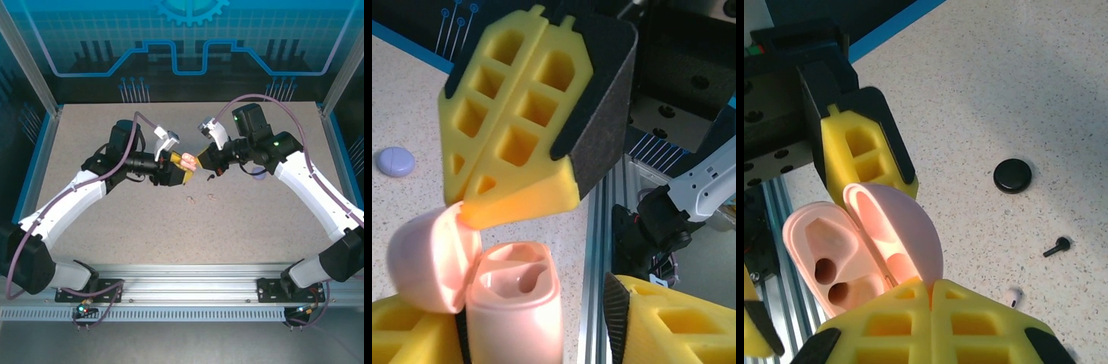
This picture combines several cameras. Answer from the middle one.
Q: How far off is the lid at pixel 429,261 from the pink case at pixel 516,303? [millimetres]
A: roughly 21 millimeters
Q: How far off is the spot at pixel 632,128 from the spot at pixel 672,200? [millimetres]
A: roughly 337 millimeters
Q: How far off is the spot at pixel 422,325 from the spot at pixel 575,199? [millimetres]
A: roughly 56 millimeters
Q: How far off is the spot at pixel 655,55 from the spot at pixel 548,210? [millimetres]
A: roughly 64 millimeters
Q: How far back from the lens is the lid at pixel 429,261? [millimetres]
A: roughly 61 millimeters
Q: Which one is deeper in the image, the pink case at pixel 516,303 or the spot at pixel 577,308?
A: the spot at pixel 577,308
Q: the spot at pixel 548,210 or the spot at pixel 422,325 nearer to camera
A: the spot at pixel 422,325
